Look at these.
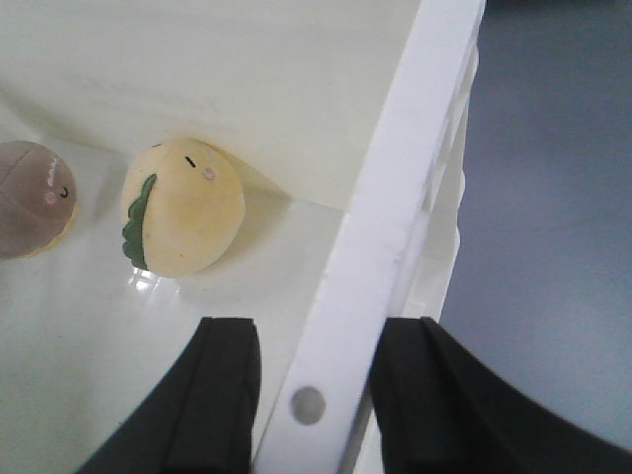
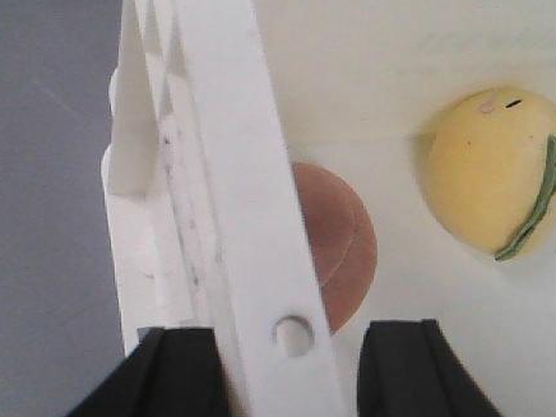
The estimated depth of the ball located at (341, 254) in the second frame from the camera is 281 millimeters.
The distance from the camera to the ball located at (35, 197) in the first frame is 369 millimeters.
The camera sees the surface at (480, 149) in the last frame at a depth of 319 millimeters.
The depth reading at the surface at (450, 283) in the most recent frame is 355 millimeters.
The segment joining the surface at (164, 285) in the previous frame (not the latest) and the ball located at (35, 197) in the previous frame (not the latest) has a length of 126 millimeters.
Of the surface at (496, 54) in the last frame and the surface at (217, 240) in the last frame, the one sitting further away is the surface at (496, 54) in the last frame.
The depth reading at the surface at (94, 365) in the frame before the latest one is 338 millimeters.
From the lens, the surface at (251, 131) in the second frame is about 103 millimeters away.
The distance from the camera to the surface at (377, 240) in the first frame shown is 102 millimeters.
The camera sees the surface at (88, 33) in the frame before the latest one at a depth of 261 millimeters.
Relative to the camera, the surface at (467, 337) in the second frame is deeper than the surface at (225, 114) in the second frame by 245 millimeters.
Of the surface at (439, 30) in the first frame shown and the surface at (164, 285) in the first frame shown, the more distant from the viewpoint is the surface at (164, 285) in the first frame shown.
